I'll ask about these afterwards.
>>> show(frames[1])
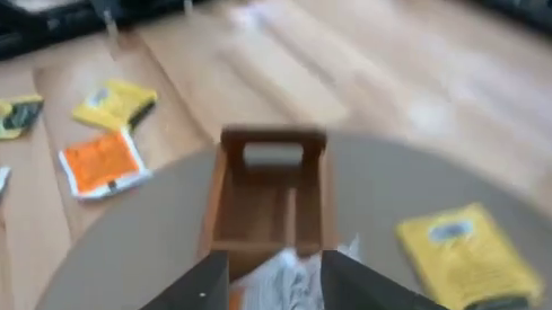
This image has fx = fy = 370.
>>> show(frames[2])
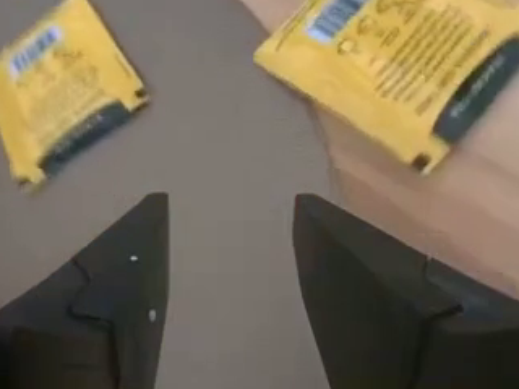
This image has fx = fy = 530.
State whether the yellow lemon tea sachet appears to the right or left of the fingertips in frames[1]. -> left
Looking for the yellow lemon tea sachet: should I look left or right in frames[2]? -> right
